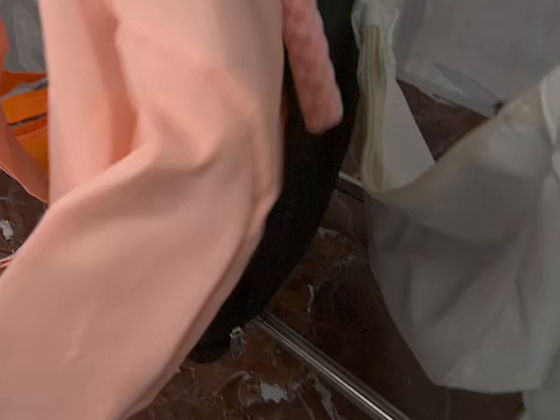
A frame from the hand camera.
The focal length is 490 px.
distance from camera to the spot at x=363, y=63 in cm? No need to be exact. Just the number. 39
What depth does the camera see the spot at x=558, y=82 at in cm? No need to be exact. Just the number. 21
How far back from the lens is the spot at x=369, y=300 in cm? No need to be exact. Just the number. 47
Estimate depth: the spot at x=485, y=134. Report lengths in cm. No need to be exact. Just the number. 26
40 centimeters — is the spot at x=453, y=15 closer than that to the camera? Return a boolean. false
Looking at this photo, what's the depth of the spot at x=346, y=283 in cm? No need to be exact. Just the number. 48
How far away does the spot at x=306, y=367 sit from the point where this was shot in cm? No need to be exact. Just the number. 43
